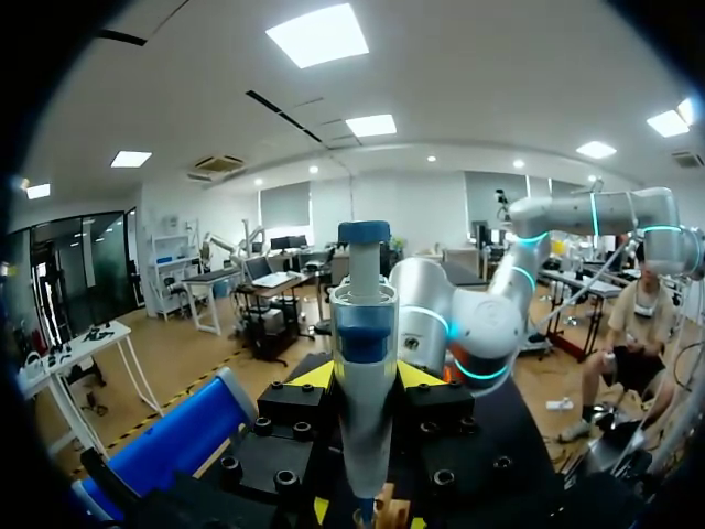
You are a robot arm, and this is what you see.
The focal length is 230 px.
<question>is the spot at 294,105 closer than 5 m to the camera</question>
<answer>yes</answer>
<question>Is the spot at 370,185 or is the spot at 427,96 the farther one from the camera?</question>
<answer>the spot at 370,185</answer>
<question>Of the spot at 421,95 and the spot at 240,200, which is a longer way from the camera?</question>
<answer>the spot at 240,200</answer>
